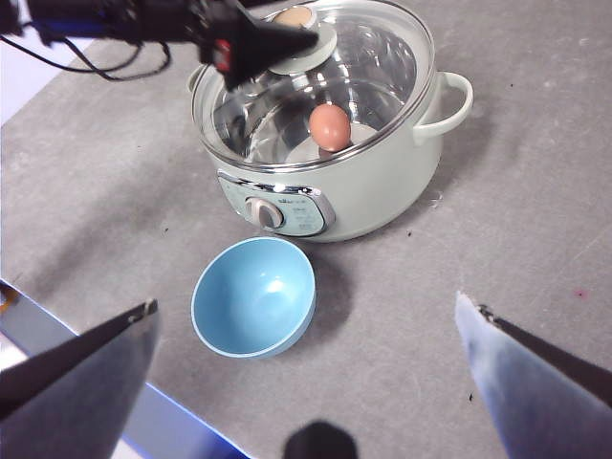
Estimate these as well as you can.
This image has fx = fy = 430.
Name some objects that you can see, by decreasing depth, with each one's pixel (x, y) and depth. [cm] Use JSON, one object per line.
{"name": "clear glass lid", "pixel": [372, 62], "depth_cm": 46.1}
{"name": "white electric cooking pot", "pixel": [376, 62], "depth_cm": 45.9}
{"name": "blue bowl", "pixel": [256, 298], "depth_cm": 44.3}
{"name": "brown egg", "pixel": [329, 125], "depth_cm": 44.3}

